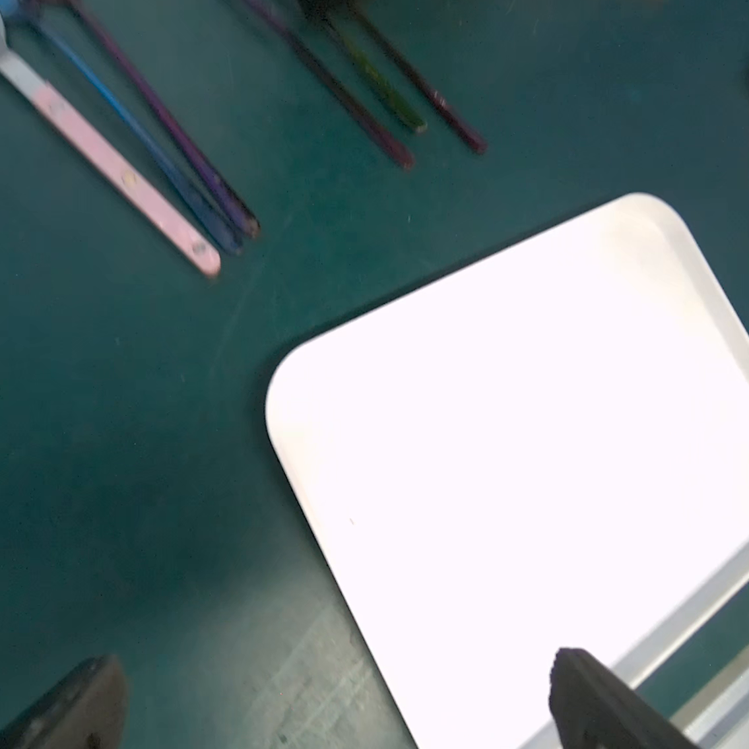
By how much, and which way, is the white tray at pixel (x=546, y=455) off to the side of the gripper in cm?
Answer:
Right: 11.8 cm.
What forward advance puts the fingertips level with the white tray in cm?
Answer:
14.9 cm.
